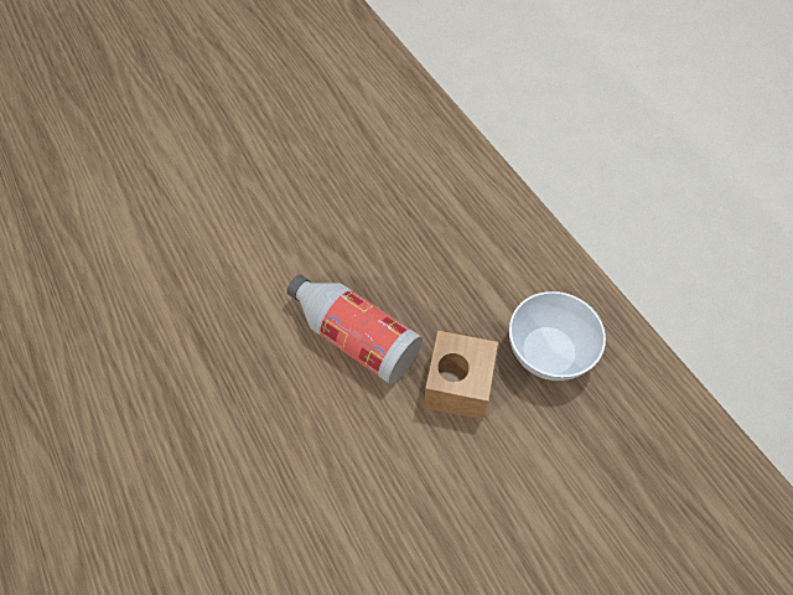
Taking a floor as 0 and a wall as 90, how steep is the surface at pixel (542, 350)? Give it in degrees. 0°
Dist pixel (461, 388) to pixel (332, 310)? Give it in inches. 6.8 inches
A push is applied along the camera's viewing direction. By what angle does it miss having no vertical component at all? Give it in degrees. 61°
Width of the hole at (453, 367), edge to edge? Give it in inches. 1.4 inches
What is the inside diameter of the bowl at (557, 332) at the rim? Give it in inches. 4.1 inches
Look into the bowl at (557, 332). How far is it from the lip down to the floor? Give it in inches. 1.9 inches
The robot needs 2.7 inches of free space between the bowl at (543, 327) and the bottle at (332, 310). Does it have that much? Yes
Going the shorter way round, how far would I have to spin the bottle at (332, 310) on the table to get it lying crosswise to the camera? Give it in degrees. 37°
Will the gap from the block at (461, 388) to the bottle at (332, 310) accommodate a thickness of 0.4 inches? Yes
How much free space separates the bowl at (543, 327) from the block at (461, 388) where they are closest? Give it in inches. 0.6 inches
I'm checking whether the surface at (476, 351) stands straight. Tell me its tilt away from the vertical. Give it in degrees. 90°
